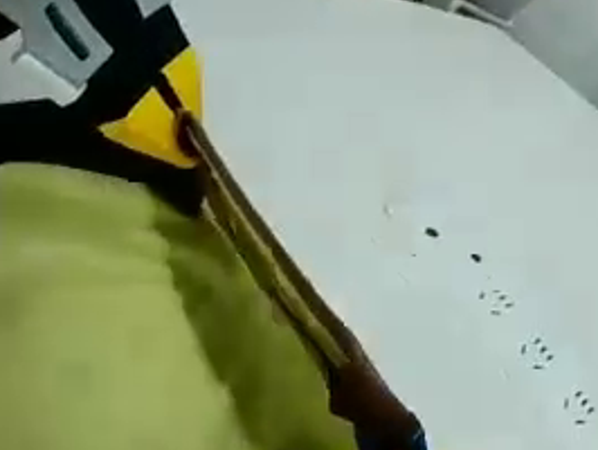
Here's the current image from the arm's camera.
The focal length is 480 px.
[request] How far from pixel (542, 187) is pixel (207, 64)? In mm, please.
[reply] 311
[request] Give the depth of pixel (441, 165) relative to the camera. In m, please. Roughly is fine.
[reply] 0.36
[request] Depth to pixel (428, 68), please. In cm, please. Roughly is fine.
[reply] 51
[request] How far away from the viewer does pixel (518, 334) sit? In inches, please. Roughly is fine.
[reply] 10
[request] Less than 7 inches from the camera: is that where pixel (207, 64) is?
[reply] no
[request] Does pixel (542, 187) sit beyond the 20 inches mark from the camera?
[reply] no
